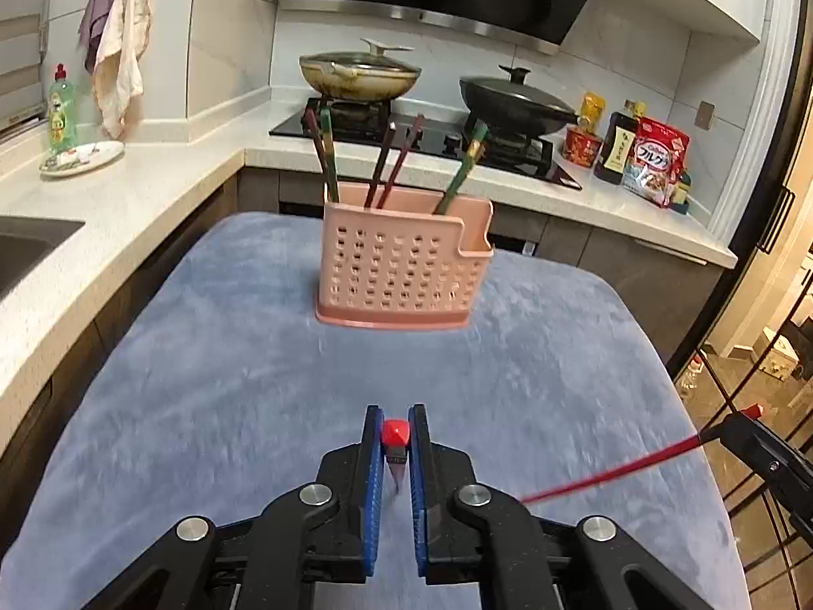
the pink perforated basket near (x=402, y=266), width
Approximately 18.0 cm.
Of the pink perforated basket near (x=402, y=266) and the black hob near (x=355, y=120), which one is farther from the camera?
That would be the black hob.
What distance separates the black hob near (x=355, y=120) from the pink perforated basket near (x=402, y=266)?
Around 72.3 cm, point to point.
